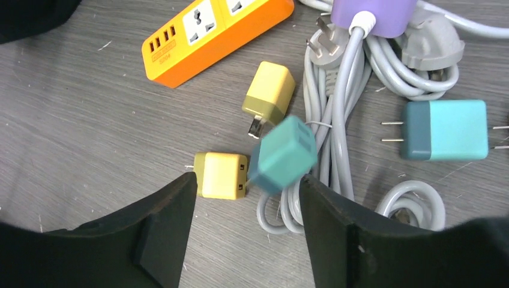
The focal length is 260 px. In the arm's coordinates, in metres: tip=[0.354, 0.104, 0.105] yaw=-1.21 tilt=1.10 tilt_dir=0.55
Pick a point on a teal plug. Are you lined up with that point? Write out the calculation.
Teal plug: at (282, 153)
Where the gripper would land if lowered straight down: (282, 185)
Offset right in the image: about 0.018 m
Offset up in the image: about 0.016 m
Image right, in the arm's axes = (cos(yaw), sin(yaw)) = (cos(-1.21), sin(-1.21)) = (0.353, -0.936)
Image up, in the arm's axes = (-sin(yaw), cos(yaw)) = (0.936, 0.353)
Move = offset right * image right + offset up * image up = 0.018 * (0.353, -0.936) + 0.016 * (0.936, 0.353) = (0.021, -0.011) m
Goal = tip + move = (0.354, 0.104) + (0.021, -0.011) = (0.375, 0.093) m
Distance to move = sqrt(0.021^2 + (-0.011)^2) = 0.024 m
Lined up (within 0.02 m)? 0.024 >= 0.02, so no
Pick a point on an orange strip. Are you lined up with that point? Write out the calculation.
Orange strip: at (216, 30)
Where the gripper would land if lowered straight down: (282, 185)
Offset right in the image: about -0.044 m
Offset up in the image: about 0.134 m
Image right, in the arm's axes = (cos(yaw), sin(yaw)) = (cos(-1.21), sin(-1.21)) = (0.353, -0.936)
Image up, in the arm's axes = (-sin(yaw), cos(yaw)) = (0.936, 0.353)
Move = offset right * image right + offset up * image up = -0.044 * (0.353, -0.936) + 0.134 * (0.936, 0.353) = (0.110, 0.088) m
Goal = tip + move = (0.354, 0.104) + (0.110, 0.088) = (0.464, 0.192) m
Distance to move = sqrt(0.110^2 + 0.088^2) = 0.141 m
Lined up (within 0.02 m)? 0.141 >= 0.02, so no
